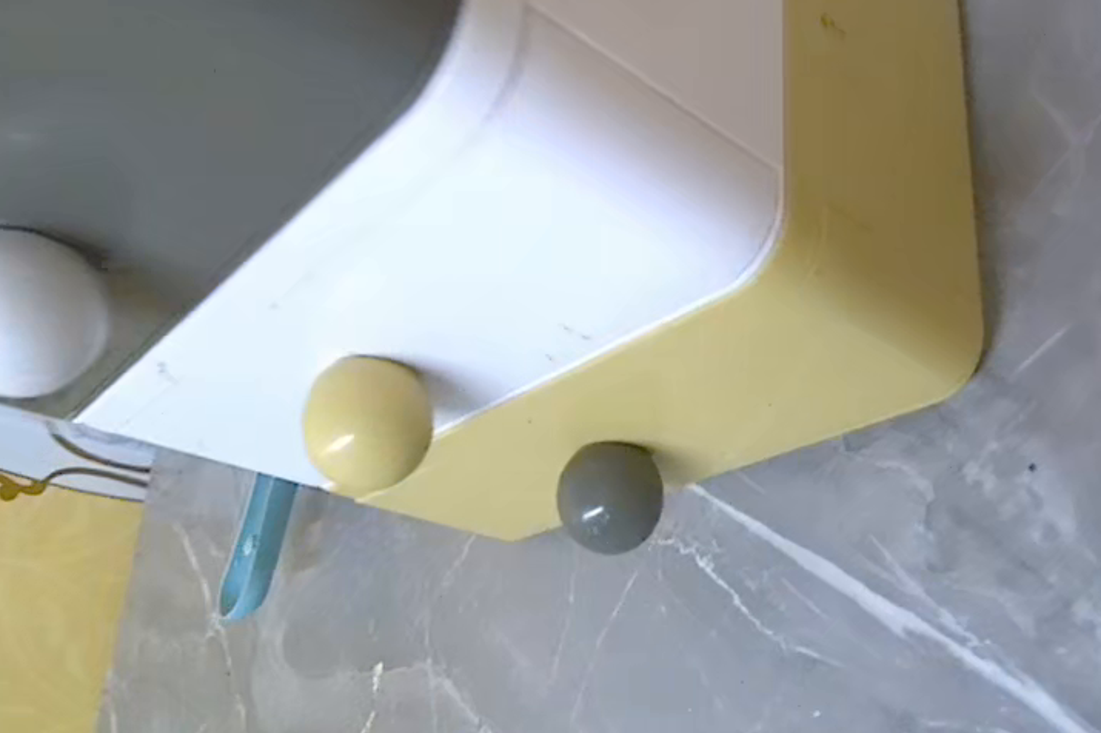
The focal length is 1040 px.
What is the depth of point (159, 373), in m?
0.227
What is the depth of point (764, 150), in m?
0.197
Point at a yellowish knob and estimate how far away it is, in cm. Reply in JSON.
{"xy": [367, 413], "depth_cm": 22.1}
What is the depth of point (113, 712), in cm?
66.3
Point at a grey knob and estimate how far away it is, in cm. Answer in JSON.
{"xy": [613, 476], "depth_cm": 26.9}
